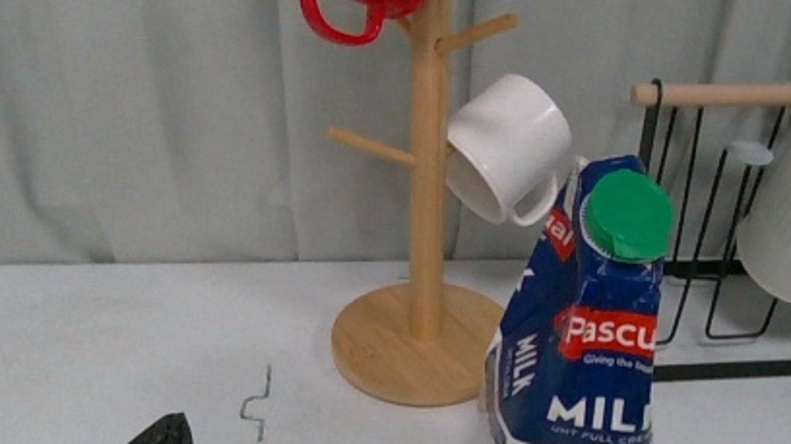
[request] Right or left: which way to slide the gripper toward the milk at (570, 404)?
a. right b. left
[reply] a. right
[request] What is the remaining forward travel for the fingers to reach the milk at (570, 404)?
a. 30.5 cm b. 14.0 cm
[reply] b. 14.0 cm
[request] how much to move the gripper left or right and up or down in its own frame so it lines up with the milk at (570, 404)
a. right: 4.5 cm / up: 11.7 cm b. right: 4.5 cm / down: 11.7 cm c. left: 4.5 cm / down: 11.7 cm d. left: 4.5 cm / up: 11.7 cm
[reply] b. right: 4.5 cm / down: 11.7 cm
